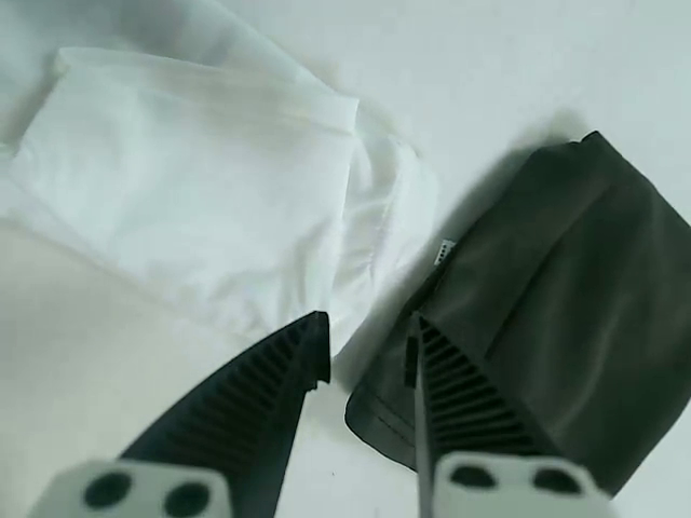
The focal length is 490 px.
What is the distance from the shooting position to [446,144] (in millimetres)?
218

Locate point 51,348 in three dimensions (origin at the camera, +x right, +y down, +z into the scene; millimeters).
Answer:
(-124, 36, 199)

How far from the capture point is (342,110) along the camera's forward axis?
0.677ft

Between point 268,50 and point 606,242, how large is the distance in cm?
16.7

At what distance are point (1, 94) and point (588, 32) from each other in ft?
0.80

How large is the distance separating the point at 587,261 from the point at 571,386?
0.195 feet

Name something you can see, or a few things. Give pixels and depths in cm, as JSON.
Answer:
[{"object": "white shirt", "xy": [204, 183], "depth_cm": 20.0}, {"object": "folded dark grey shirt", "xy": [551, 313], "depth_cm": 22.0}]

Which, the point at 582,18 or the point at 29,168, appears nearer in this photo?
the point at 29,168

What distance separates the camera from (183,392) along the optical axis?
0.703 ft

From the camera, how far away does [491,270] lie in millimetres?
216

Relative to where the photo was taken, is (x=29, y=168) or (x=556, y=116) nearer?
(x=29, y=168)

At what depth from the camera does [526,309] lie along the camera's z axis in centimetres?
21.9

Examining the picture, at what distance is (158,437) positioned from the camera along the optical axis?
8.5 cm

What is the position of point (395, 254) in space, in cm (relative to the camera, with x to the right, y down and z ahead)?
(1.8, -0.2, 22.3)

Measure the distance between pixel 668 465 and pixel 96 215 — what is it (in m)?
0.33

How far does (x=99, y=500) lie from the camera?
70 mm

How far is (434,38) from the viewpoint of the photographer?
0.684 feet
